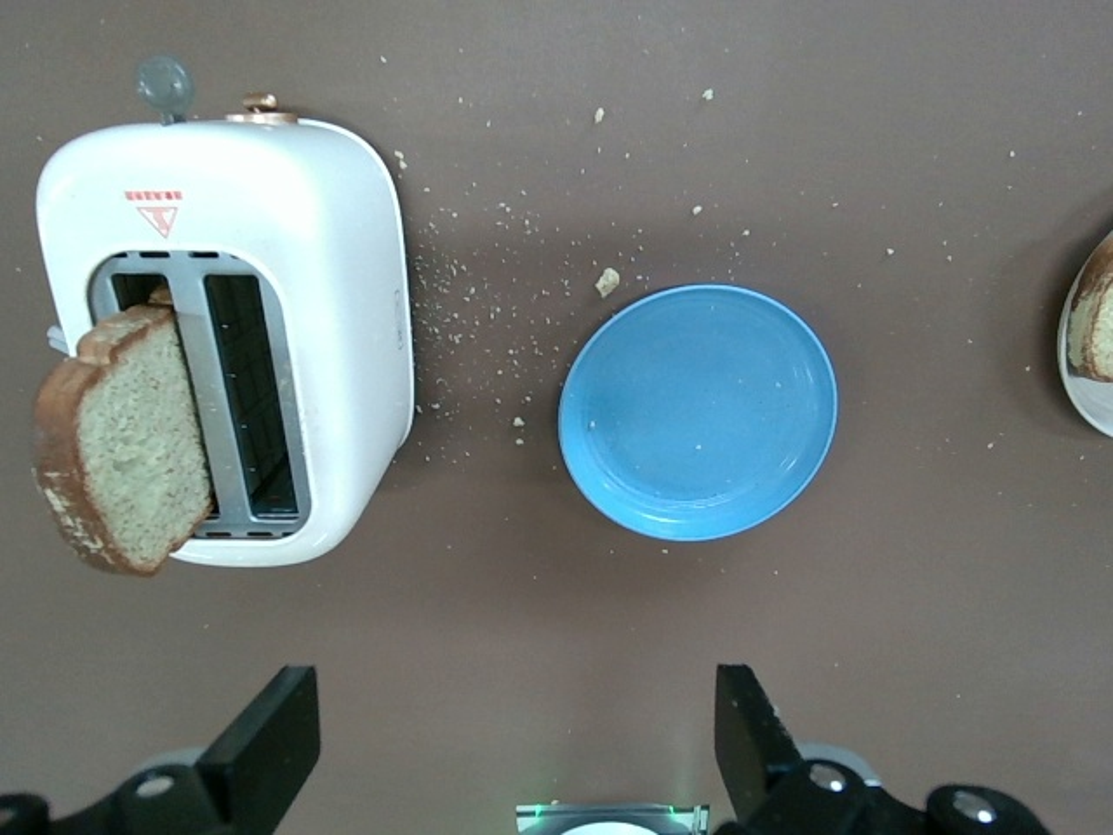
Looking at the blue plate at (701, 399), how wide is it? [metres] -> 0.196 m
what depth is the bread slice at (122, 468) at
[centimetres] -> 28.0 cm
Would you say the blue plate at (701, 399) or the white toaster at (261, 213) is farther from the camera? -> the blue plate
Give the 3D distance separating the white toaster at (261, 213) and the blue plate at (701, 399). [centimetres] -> 31.7 cm
